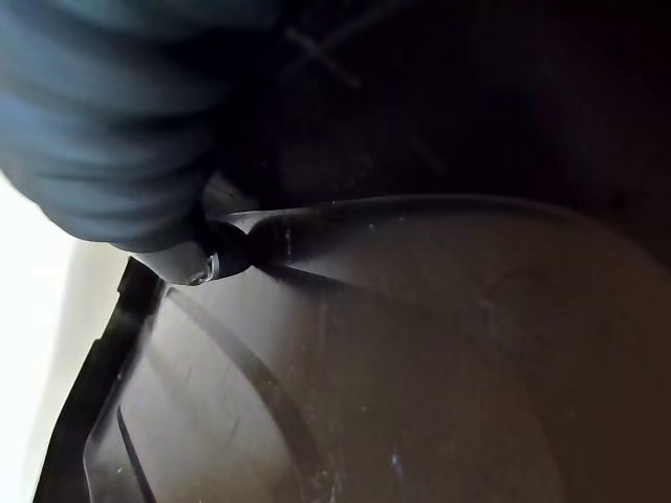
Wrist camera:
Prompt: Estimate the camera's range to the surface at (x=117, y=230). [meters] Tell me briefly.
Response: From the viewpoint of this photo, the surface at (x=117, y=230) is 0.080 m away.

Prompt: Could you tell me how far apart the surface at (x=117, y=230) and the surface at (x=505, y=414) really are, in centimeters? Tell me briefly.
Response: Going straight from the surface at (x=117, y=230) to the surface at (x=505, y=414) covers 9.8 cm.

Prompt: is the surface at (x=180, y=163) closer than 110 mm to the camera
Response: yes

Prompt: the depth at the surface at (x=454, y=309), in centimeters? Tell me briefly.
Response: The camera sees the surface at (x=454, y=309) at a depth of 8.1 cm.

